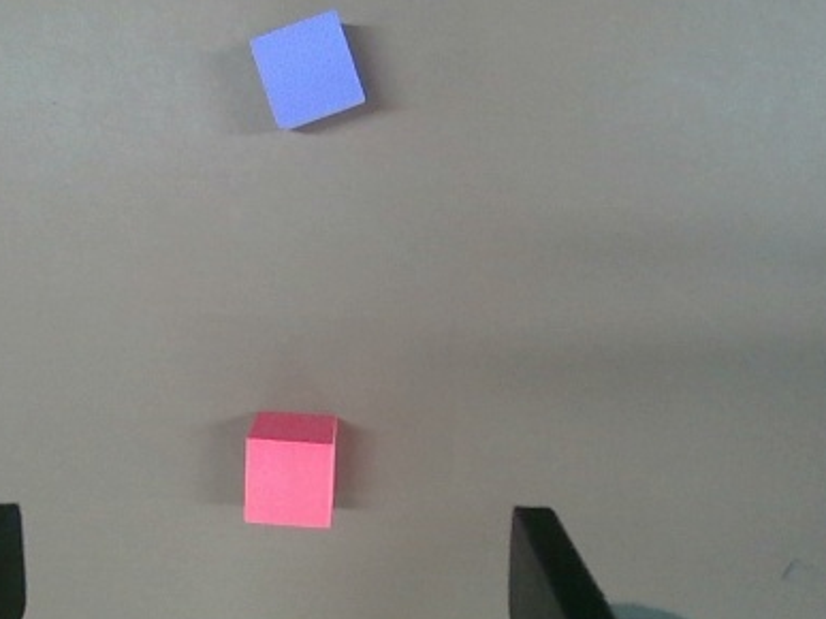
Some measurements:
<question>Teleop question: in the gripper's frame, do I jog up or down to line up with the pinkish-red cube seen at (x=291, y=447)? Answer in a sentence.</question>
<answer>In gripper coordinates, the vertical direction toward the pinkish-red cube seen at (x=291, y=447) is down.</answer>
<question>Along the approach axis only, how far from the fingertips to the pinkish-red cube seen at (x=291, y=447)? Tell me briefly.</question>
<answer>40.0 cm in the pointing direction.</answer>
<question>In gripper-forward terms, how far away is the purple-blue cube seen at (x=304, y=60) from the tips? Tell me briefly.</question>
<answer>38.8 cm along the approach axis.</answer>
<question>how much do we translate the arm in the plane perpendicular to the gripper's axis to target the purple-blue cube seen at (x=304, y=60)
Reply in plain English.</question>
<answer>0.0 cm to the right and 14.6 cm up to line up with the purple-blue cube seen at (x=304, y=60).</answer>
